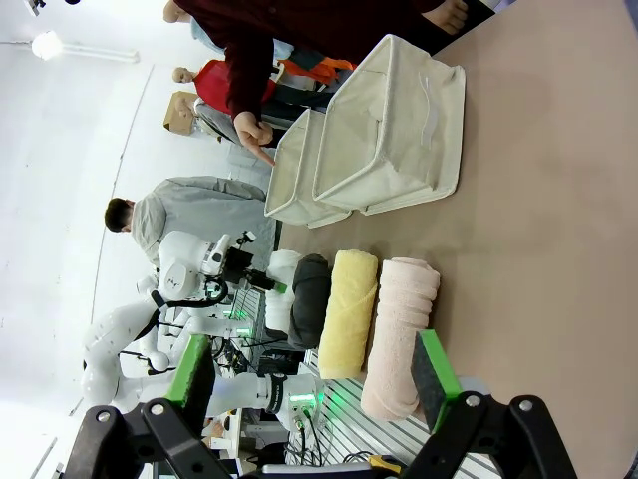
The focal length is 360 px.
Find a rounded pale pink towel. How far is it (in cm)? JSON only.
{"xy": [409, 281], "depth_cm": 44.9}
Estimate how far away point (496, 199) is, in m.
0.405
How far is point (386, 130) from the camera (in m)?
0.431
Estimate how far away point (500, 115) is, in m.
0.410
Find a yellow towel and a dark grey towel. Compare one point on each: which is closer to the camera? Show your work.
Yellow towel: at (349, 314), depth ≈ 58.8 cm
Dark grey towel: at (311, 283), depth ≈ 78.2 cm
Depths: 58.8 < 78.2
Closer: yellow towel
